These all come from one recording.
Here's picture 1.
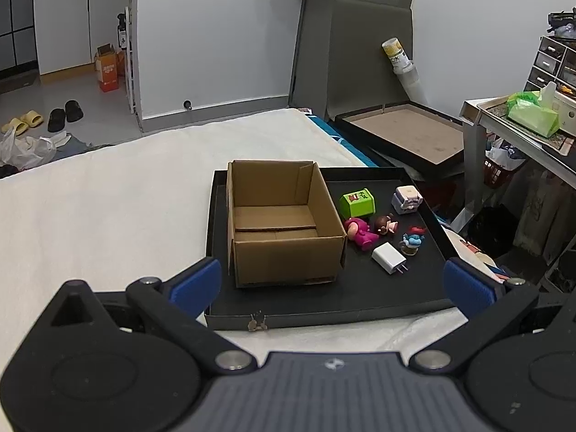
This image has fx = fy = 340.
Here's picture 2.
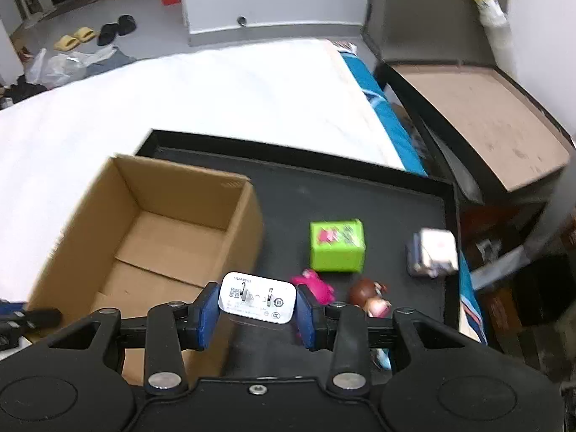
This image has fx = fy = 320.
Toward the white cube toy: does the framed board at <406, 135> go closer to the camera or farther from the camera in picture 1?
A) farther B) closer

B

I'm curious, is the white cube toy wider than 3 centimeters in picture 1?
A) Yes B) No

A

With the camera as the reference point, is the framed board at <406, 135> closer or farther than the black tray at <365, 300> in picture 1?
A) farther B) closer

A

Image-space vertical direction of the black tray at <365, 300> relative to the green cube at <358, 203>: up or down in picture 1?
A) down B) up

A

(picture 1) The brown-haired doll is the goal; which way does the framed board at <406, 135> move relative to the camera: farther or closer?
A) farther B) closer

B

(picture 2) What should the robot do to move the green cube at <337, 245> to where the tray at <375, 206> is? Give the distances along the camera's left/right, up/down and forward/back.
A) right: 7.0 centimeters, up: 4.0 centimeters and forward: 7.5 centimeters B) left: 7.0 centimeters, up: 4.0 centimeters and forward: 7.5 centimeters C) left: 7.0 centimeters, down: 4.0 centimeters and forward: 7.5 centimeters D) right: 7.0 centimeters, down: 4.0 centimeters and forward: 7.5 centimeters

A

